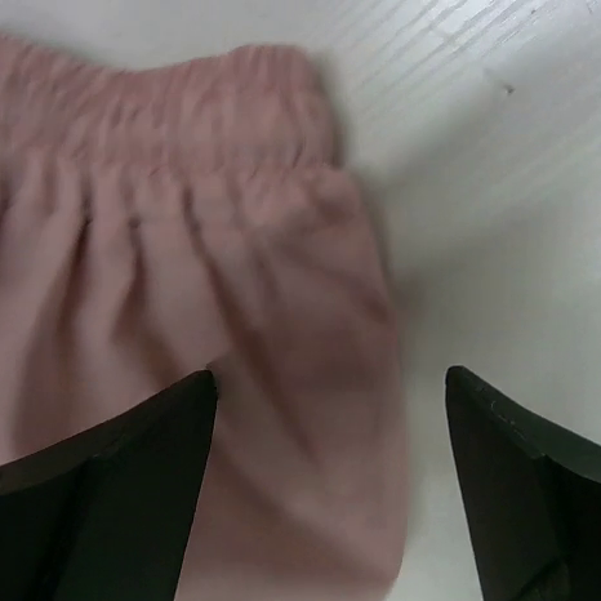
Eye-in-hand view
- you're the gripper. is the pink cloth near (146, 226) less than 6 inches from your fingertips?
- Yes
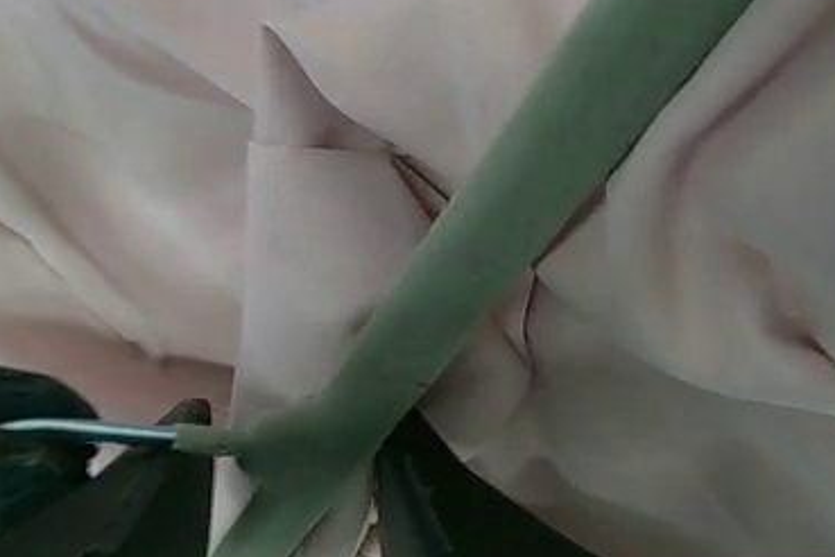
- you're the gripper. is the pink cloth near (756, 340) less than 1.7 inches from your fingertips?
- No
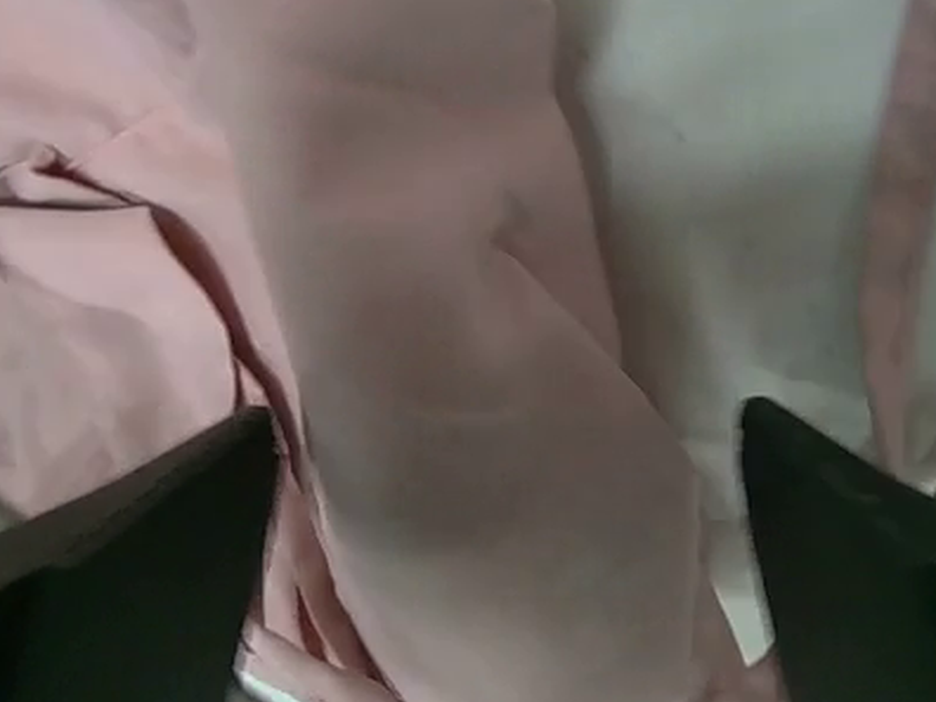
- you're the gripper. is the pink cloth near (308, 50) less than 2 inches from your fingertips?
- No
